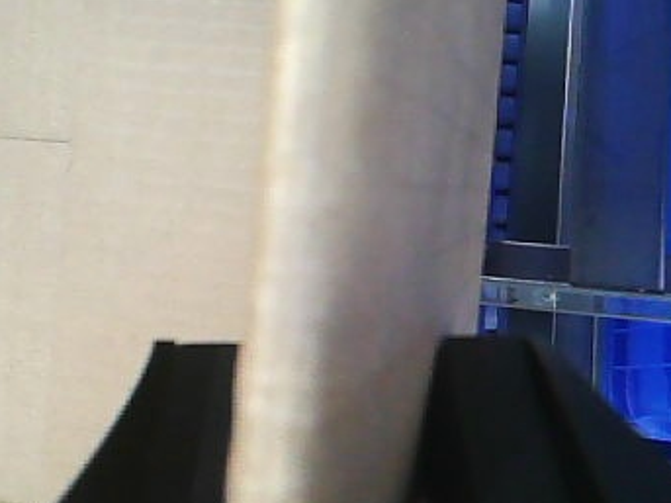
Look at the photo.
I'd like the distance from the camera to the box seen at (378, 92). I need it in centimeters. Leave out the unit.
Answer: 7.6
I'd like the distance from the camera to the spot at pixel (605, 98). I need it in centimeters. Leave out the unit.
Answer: 41.7
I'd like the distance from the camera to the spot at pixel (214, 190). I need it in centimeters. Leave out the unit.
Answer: 31.2
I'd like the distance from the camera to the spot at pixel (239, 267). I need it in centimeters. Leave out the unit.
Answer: 31.3
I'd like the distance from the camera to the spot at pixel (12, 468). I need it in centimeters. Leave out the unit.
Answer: 34.0
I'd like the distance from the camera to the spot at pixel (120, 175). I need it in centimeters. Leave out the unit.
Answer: 32.2
